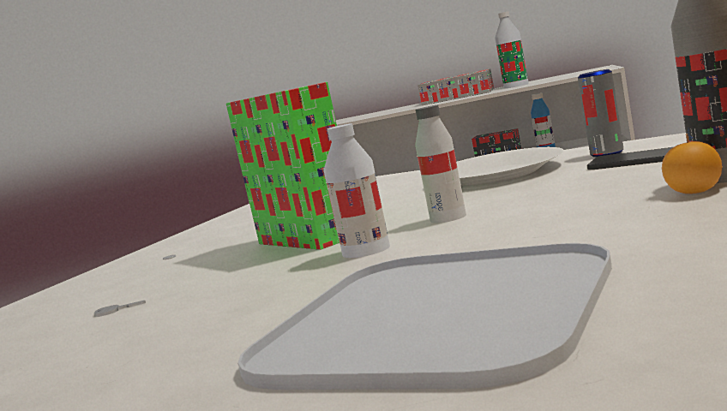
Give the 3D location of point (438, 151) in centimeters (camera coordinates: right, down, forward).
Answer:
(9.5, -6.8, 98.5)

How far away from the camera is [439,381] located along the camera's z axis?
1.635ft

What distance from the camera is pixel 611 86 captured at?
1.221m

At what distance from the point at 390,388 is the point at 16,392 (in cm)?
35.8

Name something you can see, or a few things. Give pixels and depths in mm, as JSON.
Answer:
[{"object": "phone", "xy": [628, 158], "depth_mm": 1129}, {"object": "key", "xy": [115, 308], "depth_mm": 892}, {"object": "can", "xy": [600, 113], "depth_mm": 1223}, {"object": "tray", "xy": [437, 322], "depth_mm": 617}]

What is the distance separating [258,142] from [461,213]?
286mm

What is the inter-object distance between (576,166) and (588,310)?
26.55 inches

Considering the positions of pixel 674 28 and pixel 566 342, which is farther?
pixel 674 28

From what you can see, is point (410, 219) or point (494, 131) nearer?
point (410, 219)

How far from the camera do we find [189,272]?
102.4 cm

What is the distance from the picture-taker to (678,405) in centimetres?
41.5

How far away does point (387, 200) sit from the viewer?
4.124ft

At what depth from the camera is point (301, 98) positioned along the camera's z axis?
973 millimetres

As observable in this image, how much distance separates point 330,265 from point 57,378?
1.058 ft

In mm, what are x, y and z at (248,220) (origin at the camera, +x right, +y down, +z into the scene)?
(-201, 26, 1359)

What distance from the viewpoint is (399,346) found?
58.2 centimetres

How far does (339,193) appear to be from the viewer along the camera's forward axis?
0.898 metres

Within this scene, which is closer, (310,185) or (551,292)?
(551,292)
